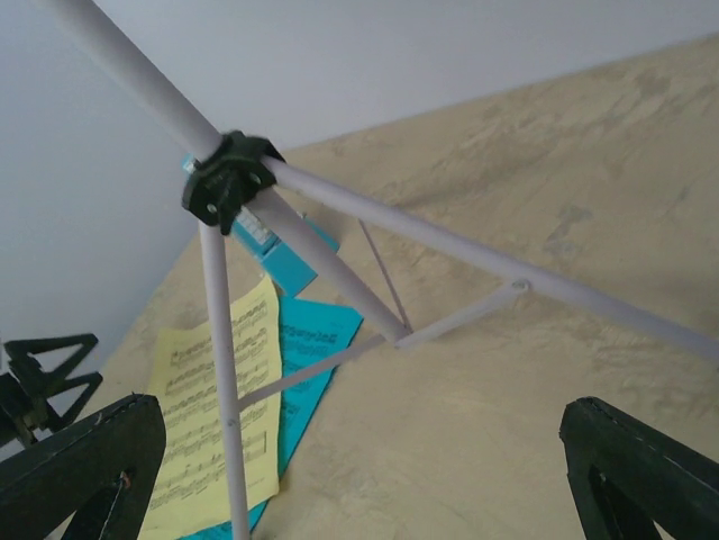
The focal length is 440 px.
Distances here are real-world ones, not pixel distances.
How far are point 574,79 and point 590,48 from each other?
0.034 metres

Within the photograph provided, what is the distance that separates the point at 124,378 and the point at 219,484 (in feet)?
1.148

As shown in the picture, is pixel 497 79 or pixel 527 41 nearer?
pixel 527 41

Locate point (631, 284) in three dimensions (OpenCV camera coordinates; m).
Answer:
(0.206, 0.012, 0.331)

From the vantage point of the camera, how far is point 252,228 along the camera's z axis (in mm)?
530

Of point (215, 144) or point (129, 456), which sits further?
point (215, 144)

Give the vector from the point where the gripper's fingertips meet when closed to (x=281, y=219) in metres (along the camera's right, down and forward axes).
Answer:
(-0.047, -0.062, 0.168)

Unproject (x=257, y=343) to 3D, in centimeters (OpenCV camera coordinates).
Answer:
(-12.7, 9.4, 54.7)

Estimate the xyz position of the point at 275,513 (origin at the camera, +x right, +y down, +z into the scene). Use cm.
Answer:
(-7.4, 21.7, 38.6)

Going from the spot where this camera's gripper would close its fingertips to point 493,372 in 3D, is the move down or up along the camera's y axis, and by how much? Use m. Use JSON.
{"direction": "down", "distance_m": 0.051}

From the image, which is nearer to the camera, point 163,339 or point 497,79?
point 497,79

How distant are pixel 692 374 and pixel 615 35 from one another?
38.2 centimetres

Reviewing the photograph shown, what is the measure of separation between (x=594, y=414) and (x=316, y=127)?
77.5 cm

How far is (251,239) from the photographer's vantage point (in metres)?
0.544

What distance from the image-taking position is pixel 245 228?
20.90 inches

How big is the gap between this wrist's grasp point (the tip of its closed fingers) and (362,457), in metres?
0.304

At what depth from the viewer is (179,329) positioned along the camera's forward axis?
690 millimetres

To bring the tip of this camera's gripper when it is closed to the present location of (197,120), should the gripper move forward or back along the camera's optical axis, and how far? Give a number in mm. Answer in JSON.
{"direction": "forward", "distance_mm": 129}

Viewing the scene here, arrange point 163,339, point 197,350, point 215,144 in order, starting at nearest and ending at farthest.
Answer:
point 215,144, point 197,350, point 163,339

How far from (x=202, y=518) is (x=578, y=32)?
2.122ft

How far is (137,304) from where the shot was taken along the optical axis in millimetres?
853

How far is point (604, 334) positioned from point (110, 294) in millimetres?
816

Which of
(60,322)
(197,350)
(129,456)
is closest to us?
(129,456)

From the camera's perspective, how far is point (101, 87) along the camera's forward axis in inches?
31.81

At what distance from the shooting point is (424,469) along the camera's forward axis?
33.5 centimetres

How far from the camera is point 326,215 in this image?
646mm

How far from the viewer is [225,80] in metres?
0.787
